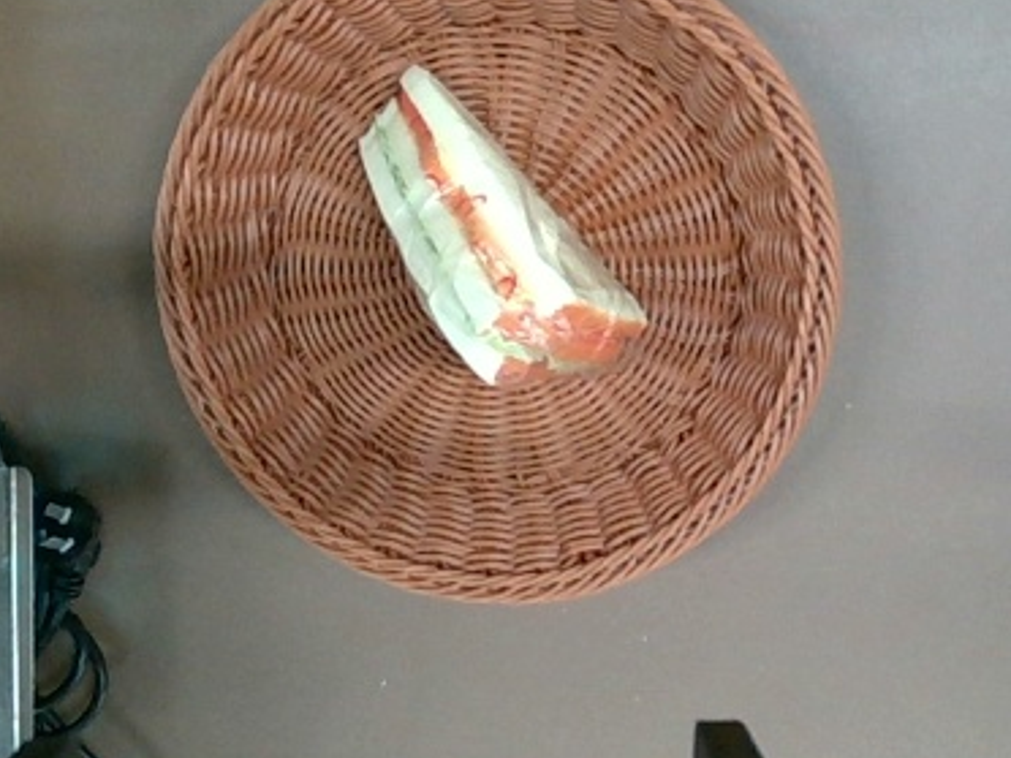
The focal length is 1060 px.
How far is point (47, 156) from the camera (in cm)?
50.9
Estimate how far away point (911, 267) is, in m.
0.491
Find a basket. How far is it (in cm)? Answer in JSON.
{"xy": [294, 384], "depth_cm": 50.9}
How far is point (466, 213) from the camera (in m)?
0.396
